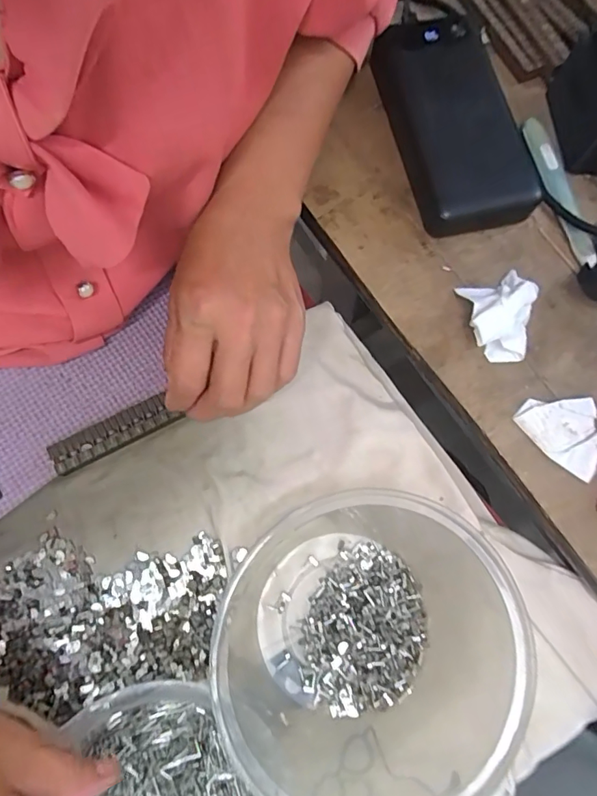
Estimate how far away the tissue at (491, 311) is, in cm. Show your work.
Edge pixels: (511, 270), (511, 363)
Actual size ≈ 5.7 cm
Size in the image = 363 - 270 = 93 px
Focal length ≈ 500 px
Distance from the camera = focal length * actual size / size in the image = 500 * 5.7 / 93 = 30.6 cm
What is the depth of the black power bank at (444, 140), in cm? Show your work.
Edge pixels: (419, 21), (490, 229)
Actual size ≈ 14.9 cm
Size in the image = sqrt((490 - 419)^2 + (229 - 21)^2) = 220 px
Distance from the camera = focal length * actual size / size in the image = 500 * 14.9 / 220 = 33.9 cm
